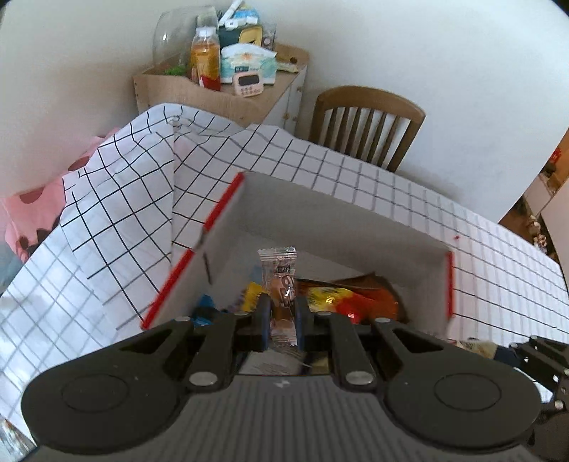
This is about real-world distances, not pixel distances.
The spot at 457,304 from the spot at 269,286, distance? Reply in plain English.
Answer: Straight-line distance, the spot at 457,304 to the spot at 269,286: 14.3 inches.
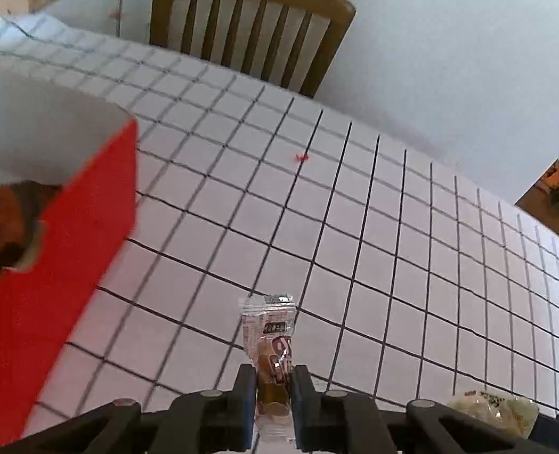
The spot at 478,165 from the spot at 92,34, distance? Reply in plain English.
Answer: Straight-line distance, the spot at 478,165 to the spot at 92,34: 45.1 inches.
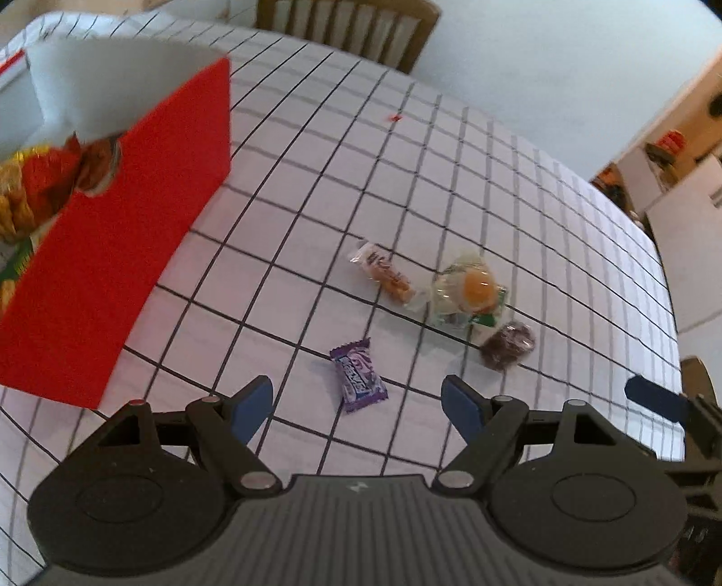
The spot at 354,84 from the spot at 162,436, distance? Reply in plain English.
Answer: Straight-line distance, the spot at 354,84 to the spot at 162,436: 15.1 inches.
